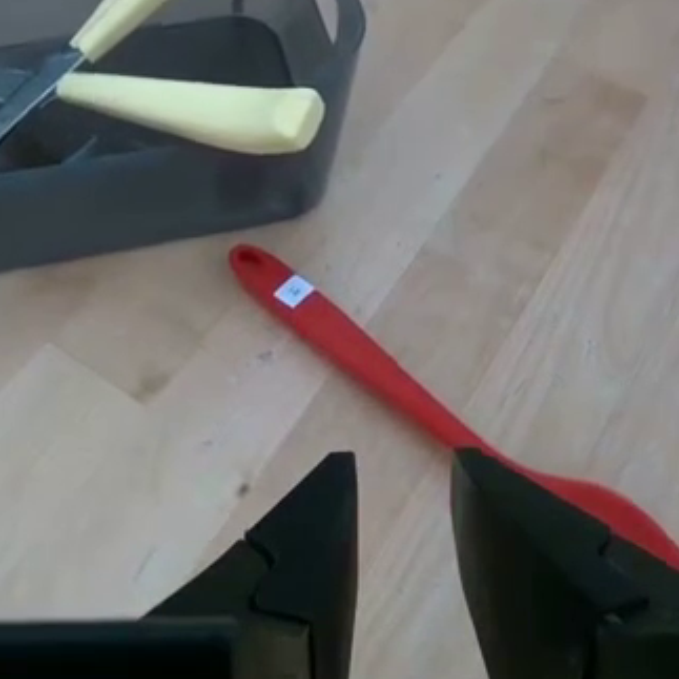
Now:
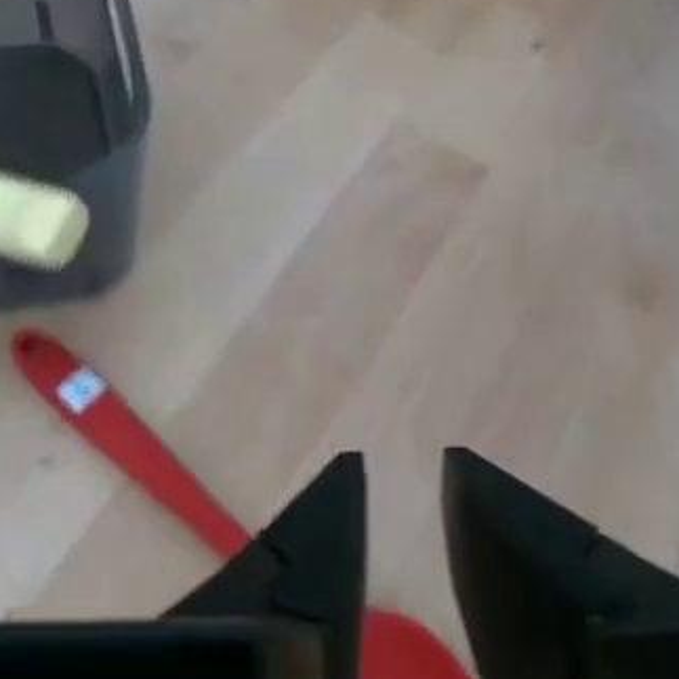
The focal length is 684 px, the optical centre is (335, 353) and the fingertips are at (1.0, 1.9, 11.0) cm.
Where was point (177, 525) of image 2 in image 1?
[384, 408]
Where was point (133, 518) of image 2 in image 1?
[345, 402]
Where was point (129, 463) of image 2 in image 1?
[338, 355]
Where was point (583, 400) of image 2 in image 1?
out of view
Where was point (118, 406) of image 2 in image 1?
[327, 305]
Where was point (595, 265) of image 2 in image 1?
out of view
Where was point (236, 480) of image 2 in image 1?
[435, 369]
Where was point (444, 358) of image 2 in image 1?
[623, 261]
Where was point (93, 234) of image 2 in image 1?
[320, 132]
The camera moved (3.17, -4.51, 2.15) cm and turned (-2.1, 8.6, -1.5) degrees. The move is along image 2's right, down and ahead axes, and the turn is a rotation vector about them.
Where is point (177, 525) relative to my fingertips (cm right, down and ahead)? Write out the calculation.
In image 1: (384, 408)
Lens distortion: small
With the camera's turn undone = (384, 408) rotated by (2.1, -8.6, 1.5) degrees = (280, 383)
Shift in y = 383 - 525 = -142 px
Pixels from centre = 383 - 353 = 30 px
Depth = (focal length * move down - pixels from centre * move ahead) / shift = (684 * (-4.51) - 30 * 2.15) / (-142) = (-3084.84 - 64.5) / (-142) = -3149.34 / (-142) = 22.2 cm
Right of the camera = (x - centre x) * depth / focal length = (177 - 335) * 22.2 / 684 = -5.1 cm
Down from the camera = (y - centre y) * depth / focal length = (525 - 353) * 22.2 / 684 = 5.6 cm
Offset = (right, down, depth) - fingertips = (-5.1, 5.6, 22.2) - (1.0, 1.9, 11.0) = (-6.1, 3.7, 11.2) cm
Between the fingers? no
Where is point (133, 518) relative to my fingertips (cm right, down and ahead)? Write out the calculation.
In image 1: (345, 402)
Lens distortion: small
With the camera's turn undone = (345, 402) rotated by (2.1, -8.6, 1.5) degrees = (241, 376)
Shift in y = 376 - 518 = -142 px
Pixels from centre = 376 - 353 = 23 px
Depth = (focal length * move down - pixels from centre * move ahead) / shift = (684 * (-4.51) - 23 * 2.15) / (-142) = (-3084.84 - 49.45) / (-142) = -3134.29 / (-142) = 22.1 cm
Right of the camera = (x - centre x) * depth / focal length = (133 - 335) * 22.1 / 684 = -6.5 cm
Down from the camera = (y - centre y) * depth / focal length = (518 - 353) * 22.1 / 684 = 5.3 cm
Offset = (right, down, depth) - fingertips = (-6.5, 5.3, 22.1) - (1.0, 1.9, 11.0) = (-7.5, 3.4, 11.1) cm
Between the fingers? no
